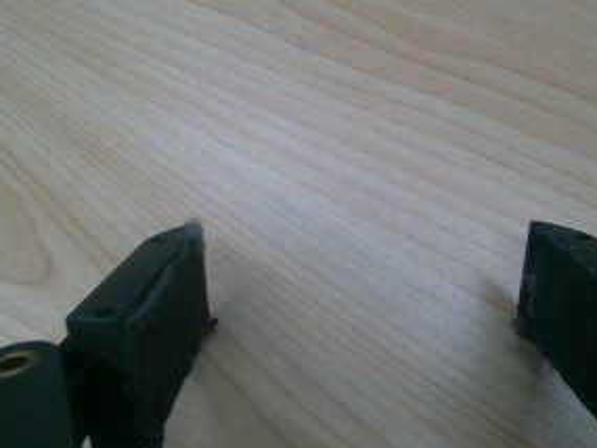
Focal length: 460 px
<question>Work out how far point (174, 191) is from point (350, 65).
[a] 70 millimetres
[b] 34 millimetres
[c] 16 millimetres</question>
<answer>a</answer>
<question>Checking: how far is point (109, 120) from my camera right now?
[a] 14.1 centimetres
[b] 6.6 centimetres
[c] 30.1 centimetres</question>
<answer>a</answer>
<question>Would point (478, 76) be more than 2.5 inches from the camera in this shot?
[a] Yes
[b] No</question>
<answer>a</answer>
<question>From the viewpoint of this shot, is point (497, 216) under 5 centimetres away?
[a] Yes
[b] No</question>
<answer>b</answer>
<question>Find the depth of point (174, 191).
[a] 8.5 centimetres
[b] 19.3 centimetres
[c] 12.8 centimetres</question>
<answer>c</answer>
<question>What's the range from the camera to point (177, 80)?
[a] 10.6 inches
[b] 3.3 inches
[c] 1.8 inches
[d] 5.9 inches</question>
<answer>d</answer>
